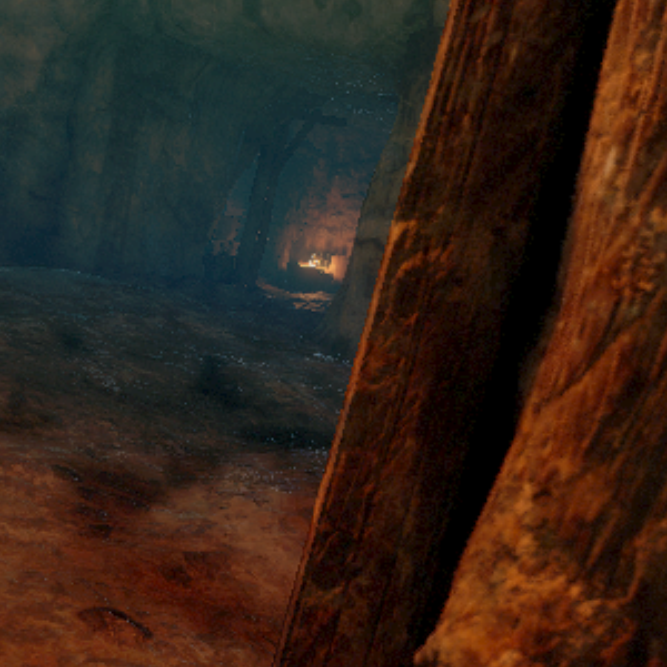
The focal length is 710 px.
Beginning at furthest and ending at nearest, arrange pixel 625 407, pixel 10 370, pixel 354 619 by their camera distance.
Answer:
pixel 10 370 → pixel 354 619 → pixel 625 407

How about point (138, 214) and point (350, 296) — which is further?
point (138, 214)

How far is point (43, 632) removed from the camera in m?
2.56

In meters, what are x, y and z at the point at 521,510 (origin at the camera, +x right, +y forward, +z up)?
(0.15, 0.65, -0.14)

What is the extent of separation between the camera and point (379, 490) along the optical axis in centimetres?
86

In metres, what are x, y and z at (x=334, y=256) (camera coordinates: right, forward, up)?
(-0.12, 20.29, 2.19)

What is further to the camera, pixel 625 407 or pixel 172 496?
pixel 172 496

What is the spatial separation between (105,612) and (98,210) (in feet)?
35.8

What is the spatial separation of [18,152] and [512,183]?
44.0 feet

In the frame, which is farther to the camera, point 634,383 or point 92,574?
point 92,574

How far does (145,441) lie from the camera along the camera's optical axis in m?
4.99

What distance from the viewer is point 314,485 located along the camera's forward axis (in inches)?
182

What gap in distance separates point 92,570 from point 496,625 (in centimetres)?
293

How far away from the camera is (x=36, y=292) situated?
9197 millimetres

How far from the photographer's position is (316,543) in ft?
2.94

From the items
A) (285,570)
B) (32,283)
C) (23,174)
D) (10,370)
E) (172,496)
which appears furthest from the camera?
(23,174)

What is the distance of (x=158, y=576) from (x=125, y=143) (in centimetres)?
1086

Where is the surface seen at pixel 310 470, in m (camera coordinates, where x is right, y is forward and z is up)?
(-0.20, 4.90, -0.90)

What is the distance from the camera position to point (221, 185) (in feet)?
50.5

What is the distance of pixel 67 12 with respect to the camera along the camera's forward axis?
11110 millimetres

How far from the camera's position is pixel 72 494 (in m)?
3.72

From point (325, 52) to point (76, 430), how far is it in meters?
8.61

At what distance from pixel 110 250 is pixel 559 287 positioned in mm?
13011
